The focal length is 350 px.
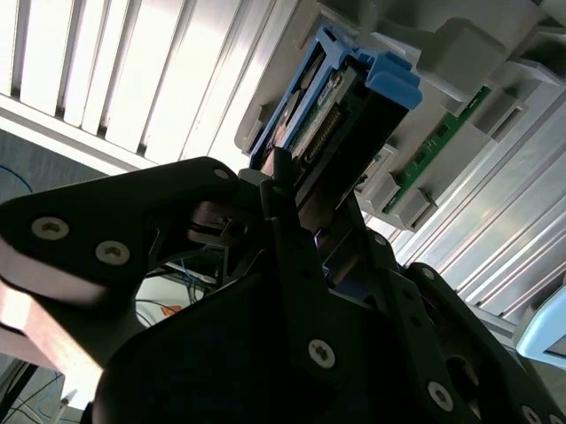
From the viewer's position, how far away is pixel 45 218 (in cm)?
7.0

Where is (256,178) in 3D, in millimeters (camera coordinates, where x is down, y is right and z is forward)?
(-12, -9, 127)

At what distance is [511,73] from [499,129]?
0.152 feet

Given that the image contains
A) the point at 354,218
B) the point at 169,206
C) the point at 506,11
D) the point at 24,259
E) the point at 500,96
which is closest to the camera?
the point at 24,259

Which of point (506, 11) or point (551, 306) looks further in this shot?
point (551, 306)

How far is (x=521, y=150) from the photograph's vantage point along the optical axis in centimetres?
33.2

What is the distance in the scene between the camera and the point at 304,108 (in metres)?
0.169

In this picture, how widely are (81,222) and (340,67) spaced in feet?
0.382

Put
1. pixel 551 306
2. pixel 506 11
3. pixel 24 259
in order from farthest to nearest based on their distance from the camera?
1. pixel 551 306
2. pixel 506 11
3. pixel 24 259

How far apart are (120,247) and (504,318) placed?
20.26 inches

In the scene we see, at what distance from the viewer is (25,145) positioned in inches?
49.20

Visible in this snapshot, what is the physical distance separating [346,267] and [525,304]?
436mm

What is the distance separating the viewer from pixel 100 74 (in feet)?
1.006

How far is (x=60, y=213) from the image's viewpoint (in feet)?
0.237

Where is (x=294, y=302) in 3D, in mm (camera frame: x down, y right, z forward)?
(19, 3, 74)

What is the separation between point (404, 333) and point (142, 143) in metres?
0.325

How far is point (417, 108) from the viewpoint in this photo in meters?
0.306

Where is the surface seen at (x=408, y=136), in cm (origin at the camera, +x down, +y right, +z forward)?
(-6.9, 11.5, 32.0)

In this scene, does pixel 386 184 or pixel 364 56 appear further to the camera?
pixel 386 184

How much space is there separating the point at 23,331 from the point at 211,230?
5.1 centimetres

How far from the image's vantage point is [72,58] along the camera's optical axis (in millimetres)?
301

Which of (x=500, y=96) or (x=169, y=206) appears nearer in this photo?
(x=169, y=206)

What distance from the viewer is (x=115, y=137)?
33.8 cm
